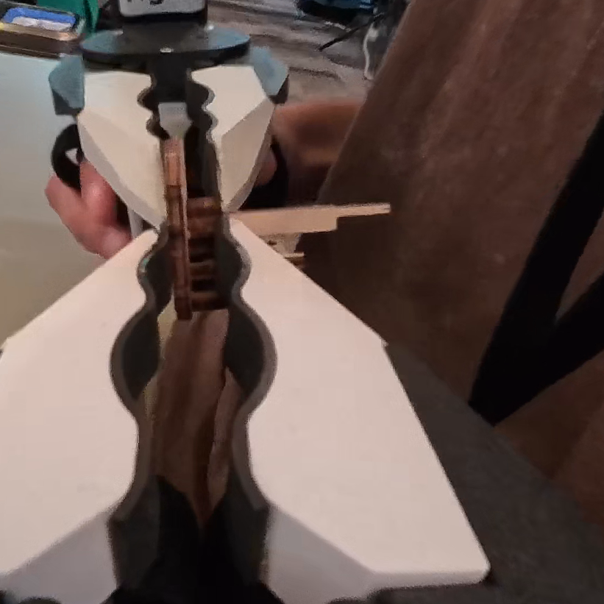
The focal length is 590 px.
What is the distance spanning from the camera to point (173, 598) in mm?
236

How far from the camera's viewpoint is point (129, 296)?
0.342ft

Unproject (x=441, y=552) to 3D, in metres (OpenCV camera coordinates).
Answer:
(0.014, 0.028, 0.070)

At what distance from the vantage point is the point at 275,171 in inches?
10.98

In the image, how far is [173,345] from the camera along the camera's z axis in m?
0.310

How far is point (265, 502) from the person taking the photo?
0.072m

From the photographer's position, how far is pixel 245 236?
0.414ft

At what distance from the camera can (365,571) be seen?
6.7 centimetres

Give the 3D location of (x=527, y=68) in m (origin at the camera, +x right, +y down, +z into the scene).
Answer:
(0.067, -0.074, 0.201)

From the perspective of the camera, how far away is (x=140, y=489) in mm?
70

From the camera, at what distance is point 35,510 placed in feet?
0.216
